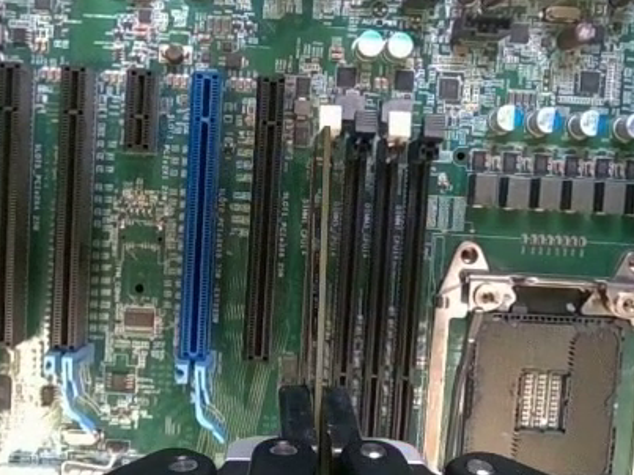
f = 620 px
How far is pixel (491, 235) from where the picture was taken? Answer in a sentence.
The camera is separated from pixel (491, 235) by 0.208 m.

Say whether pixel (601, 467) is located less than 0.12 m from the camera that shot this. Yes or no?
No

Please tell me the depth of pixel (439, 68) as seen from the camera. Answer in a sentence.
The estimated depth of pixel (439, 68) from the camera is 0.203 m.

Give me the range from the camera to pixel (169, 219). Answer in a sentence.
The estimated depth of pixel (169, 219) from the camera is 0.197 m.

Depth difference? pixel (578, 238) vs. pixel (243, 471). Answer in a sentence.
The range offset of pixel (578, 238) beyond pixel (243, 471) is 0.099 m.

depth of pixel (147, 126)
Answer in a sentence.
The photo places pixel (147, 126) at a depth of 0.186 m.

